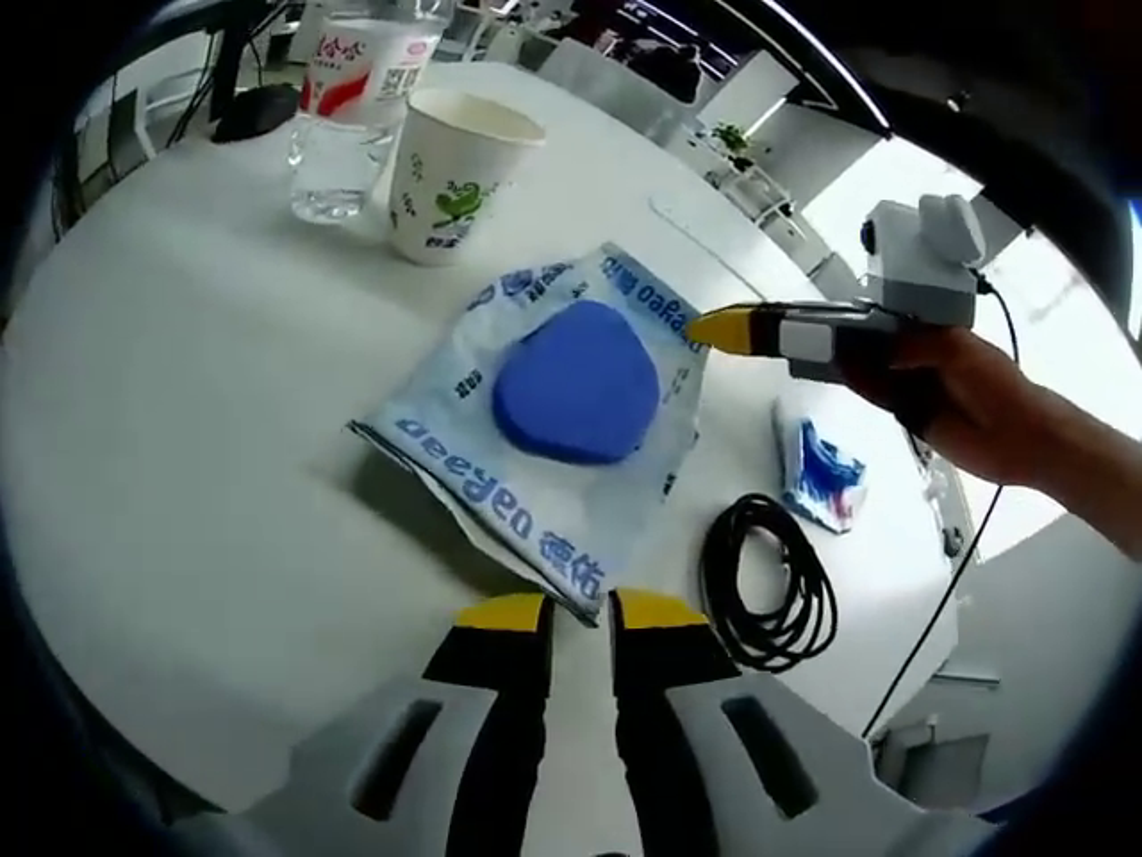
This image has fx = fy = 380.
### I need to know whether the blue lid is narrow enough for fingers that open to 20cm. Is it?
Yes

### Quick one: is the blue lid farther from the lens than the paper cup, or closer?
Farther

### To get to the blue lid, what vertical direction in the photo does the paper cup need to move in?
Down

